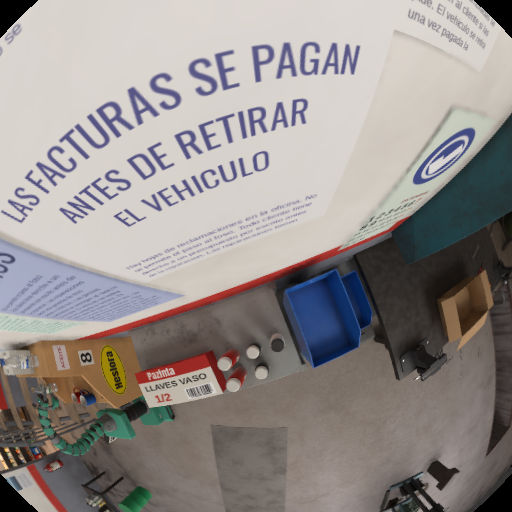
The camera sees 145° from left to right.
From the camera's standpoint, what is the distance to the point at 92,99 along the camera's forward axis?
0.062m

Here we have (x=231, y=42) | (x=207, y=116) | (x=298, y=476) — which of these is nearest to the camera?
(x=231, y=42)

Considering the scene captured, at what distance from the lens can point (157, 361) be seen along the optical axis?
81.7 cm

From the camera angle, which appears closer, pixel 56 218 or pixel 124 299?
pixel 56 218

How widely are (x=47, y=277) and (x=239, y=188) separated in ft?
1.008

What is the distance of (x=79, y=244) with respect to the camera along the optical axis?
6.62 inches

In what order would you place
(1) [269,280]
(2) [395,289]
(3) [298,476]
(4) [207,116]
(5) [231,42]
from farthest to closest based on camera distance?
(3) [298,476]
(2) [395,289]
(1) [269,280]
(4) [207,116]
(5) [231,42]

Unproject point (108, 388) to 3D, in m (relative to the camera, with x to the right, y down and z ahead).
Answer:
(-0.823, 0.740, 0.743)

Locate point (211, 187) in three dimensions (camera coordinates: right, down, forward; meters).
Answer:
(-0.043, -0.067, 0.187)

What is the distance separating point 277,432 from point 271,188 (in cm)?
238.6

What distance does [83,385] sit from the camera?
823mm

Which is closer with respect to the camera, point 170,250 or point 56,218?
point 56,218

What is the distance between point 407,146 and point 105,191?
0.379 m

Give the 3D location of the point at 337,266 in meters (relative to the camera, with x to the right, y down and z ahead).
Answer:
(0.520, 0.067, 1.219)

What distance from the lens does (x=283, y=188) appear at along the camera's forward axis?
0.765 feet

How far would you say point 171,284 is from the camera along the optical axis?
43.2cm

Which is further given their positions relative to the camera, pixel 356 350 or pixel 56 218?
pixel 356 350

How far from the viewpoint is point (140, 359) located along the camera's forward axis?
0.824 metres

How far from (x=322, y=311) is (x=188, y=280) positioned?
2.032ft

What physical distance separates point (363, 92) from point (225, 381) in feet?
3.175

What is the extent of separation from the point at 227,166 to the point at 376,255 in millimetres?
1179

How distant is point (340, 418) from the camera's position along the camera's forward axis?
1545 millimetres

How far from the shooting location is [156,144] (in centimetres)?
11.6
